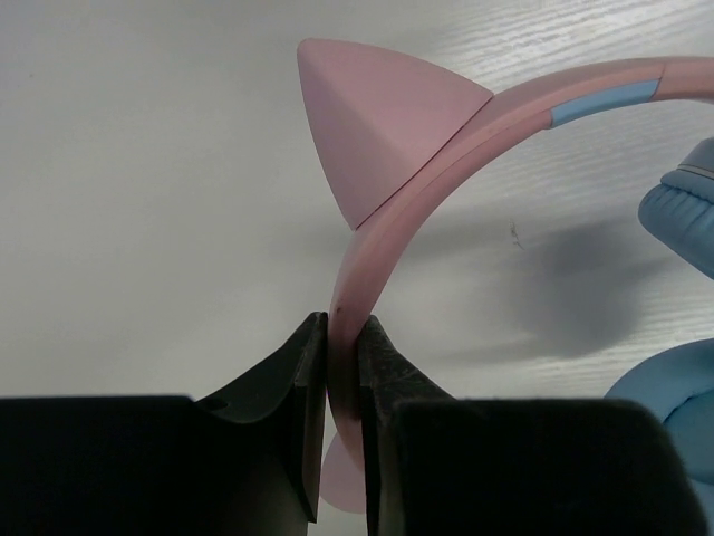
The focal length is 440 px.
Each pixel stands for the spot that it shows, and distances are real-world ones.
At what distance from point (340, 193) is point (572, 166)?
0.15 m

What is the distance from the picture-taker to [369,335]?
121mm

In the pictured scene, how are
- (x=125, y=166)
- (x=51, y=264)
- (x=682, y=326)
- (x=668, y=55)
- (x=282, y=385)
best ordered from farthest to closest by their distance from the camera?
(x=51, y=264)
(x=125, y=166)
(x=682, y=326)
(x=668, y=55)
(x=282, y=385)

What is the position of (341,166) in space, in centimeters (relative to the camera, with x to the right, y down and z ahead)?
(-0.5, -3.1, 12.5)

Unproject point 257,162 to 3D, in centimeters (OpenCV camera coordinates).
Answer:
(-6.1, -6.6, 25.9)

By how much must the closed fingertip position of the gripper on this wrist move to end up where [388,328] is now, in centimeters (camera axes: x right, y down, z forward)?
(2.3, 1.6, 11.1)

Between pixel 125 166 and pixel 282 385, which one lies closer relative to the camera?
pixel 282 385

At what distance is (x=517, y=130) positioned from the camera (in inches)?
4.14

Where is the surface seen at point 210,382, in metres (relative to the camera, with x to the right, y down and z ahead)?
(-0.101, 0.073, 0.294)

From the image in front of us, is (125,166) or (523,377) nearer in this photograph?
(523,377)

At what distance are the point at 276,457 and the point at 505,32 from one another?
0.765 feet

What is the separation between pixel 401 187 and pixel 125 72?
241mm

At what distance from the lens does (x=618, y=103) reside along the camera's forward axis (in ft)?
0.34

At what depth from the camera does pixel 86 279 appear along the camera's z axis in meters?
0.30

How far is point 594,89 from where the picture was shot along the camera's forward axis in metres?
0.10

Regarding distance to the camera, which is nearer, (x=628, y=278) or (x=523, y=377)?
(x=628, y=278)

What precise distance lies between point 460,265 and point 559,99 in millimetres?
148

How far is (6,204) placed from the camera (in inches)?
11.93

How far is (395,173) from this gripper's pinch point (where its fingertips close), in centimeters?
5.8

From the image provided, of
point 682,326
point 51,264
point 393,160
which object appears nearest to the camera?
point 393,160

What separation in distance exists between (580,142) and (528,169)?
28 millimetres

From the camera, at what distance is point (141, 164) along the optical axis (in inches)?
10.85

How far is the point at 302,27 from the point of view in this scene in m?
0.24

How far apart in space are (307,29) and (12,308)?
0.29 m

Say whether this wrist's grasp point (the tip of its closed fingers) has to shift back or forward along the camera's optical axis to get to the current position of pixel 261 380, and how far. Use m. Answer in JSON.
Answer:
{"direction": "back", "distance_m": 0.060}

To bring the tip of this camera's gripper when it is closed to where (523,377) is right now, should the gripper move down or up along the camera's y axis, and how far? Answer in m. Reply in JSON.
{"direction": "down", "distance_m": 0.043}

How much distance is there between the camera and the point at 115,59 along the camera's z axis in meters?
0.27
